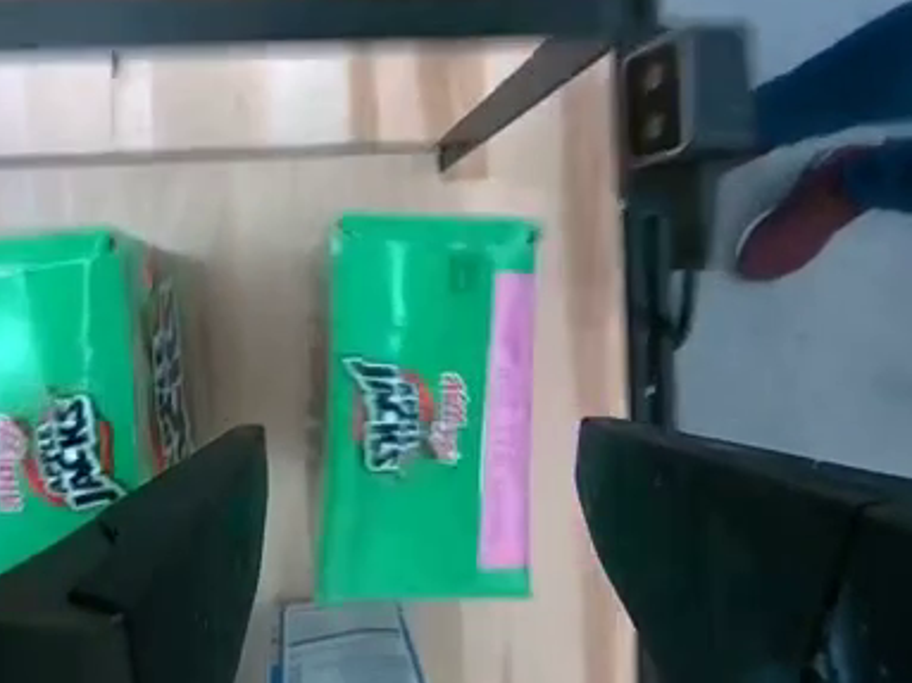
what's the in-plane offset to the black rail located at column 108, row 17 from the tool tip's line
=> The move is 46mm to the left and 59mm up.
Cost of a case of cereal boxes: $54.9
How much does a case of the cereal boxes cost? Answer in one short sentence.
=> A case of the cereal boxes costs $54.9.
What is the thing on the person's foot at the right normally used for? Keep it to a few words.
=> Protecting the foot while walking
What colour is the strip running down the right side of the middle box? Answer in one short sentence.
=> The strip is pink.
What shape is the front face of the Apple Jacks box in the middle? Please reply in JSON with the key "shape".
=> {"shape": "rectangle"}
